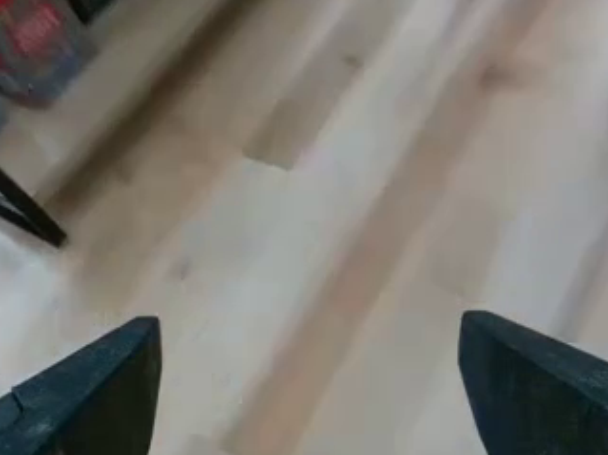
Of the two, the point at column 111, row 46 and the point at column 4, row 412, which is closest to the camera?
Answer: the point at column 4, row 412
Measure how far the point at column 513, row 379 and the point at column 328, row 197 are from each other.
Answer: 276 mm
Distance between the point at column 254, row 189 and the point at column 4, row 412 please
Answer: 318 mm
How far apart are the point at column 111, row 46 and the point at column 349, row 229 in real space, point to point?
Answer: 228 mm
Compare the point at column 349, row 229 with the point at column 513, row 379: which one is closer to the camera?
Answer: the point at column 513, row 379
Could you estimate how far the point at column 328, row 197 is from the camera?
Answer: 362 mm
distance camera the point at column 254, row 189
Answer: 380 mm
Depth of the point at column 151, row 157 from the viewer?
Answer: 422 mm
